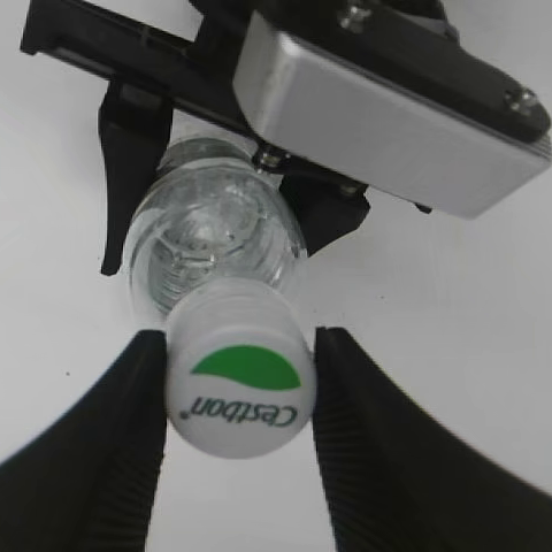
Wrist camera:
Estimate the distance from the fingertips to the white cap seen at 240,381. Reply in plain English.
1.3 cm.

